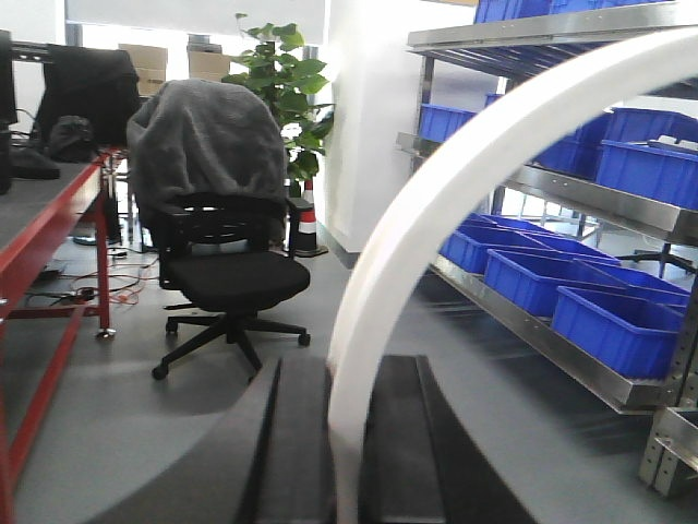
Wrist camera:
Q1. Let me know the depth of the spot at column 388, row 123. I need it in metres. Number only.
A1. 3.13

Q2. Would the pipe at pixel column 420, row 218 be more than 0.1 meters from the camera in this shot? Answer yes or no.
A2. No.

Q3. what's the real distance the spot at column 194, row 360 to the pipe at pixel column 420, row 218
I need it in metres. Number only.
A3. 2.22

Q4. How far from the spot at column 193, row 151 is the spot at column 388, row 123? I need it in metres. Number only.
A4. 1.32

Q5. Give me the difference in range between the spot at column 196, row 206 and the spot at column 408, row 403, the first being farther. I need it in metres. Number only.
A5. 2.16

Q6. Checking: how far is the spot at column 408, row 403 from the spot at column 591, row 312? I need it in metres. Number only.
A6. 1.90

